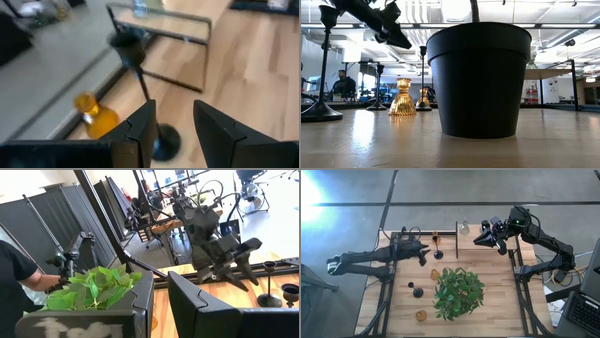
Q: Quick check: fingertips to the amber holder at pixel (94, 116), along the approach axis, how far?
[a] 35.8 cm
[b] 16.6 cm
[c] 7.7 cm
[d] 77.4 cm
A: [b]
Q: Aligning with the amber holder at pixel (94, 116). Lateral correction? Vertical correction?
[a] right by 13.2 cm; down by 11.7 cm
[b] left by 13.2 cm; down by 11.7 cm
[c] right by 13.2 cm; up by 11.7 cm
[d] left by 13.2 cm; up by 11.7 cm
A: [b]
